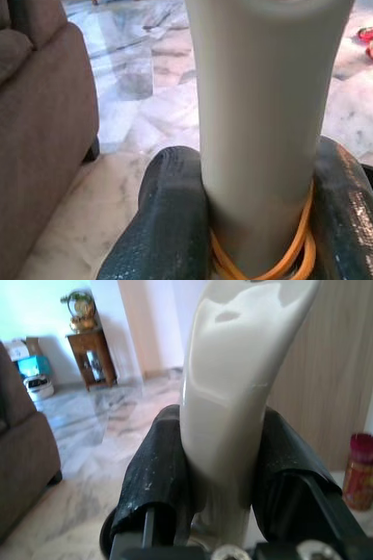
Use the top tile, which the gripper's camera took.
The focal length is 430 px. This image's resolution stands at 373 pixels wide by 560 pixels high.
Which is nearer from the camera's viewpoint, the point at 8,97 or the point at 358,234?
the point at 358,234

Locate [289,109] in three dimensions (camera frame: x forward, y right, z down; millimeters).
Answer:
(62, 15, -4)

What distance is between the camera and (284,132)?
64mm

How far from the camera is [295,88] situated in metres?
0.060

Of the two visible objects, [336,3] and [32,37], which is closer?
[336,3]

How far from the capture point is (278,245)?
0.076 metres

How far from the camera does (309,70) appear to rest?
6.0 cm

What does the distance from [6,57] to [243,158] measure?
38.05 inches

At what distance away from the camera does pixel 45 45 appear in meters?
1.070

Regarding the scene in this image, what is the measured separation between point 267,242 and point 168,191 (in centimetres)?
2.0

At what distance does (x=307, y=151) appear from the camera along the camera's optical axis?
0.224 feet

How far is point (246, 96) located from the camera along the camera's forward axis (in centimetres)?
6.1

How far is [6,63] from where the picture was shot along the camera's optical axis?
928 millimetres

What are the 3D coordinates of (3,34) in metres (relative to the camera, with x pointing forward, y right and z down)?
(0.967, -0.401, -0.231)

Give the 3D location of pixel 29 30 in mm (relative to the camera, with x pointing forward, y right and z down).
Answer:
(1030, -368, -257)

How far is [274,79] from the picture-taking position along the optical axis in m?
0.059

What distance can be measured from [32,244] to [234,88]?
1.065 metres

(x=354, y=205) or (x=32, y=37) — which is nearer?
(x=354, y=205)
